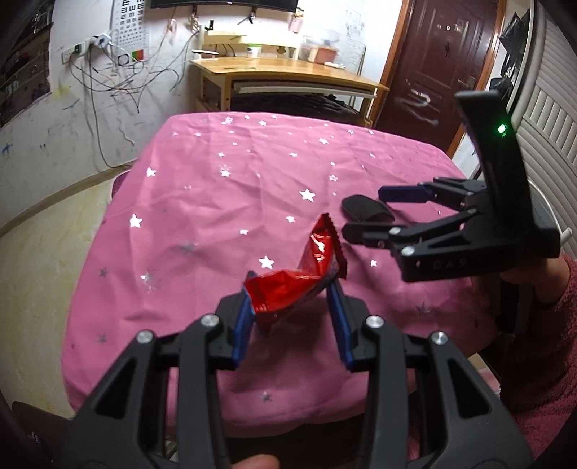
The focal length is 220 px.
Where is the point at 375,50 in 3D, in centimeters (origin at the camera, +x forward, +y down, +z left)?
(161.9, -184.0, -87.2)

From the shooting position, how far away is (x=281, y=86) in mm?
956

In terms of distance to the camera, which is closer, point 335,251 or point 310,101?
point 335,251

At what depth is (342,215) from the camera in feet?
0.721

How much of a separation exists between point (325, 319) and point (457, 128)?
201.7cm

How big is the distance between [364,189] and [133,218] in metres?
0.257

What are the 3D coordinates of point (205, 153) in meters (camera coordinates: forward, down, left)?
(0.258, -0.096, 0.110)

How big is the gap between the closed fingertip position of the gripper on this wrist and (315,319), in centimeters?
3.4

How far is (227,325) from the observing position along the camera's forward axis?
77 mm

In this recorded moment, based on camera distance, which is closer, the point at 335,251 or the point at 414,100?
the point at 335,251

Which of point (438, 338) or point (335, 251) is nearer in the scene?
point (438, 338)

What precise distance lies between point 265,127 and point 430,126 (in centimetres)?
193.7

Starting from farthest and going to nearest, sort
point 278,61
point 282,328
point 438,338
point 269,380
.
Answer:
point 278,61 → point 282,328 → point 269,380 → point 438,338

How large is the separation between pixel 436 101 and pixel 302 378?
2169 mm

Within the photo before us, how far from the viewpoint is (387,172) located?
0.992ft

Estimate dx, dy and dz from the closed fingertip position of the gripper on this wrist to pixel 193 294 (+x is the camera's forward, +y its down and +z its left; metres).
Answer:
(0.008, 0.011, 0.067)

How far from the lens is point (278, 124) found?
0.350m

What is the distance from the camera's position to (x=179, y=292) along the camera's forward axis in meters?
0.137

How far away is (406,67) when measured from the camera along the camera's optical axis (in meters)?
1.482

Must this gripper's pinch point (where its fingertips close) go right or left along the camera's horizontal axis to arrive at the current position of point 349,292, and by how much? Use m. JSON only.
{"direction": "right", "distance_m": 0.044}

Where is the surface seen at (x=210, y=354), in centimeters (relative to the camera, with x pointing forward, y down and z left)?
(6.4, 4.4, 2.8)

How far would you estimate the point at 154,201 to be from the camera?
189 millimetres

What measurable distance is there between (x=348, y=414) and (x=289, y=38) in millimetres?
2010

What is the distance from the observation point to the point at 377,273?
17.7 cm

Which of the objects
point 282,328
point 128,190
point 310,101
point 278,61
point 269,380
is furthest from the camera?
point 310,101

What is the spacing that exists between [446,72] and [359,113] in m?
0.959

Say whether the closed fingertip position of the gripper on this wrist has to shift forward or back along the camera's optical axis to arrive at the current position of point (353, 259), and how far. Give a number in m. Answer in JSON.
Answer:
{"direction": "forward", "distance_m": 0.054}
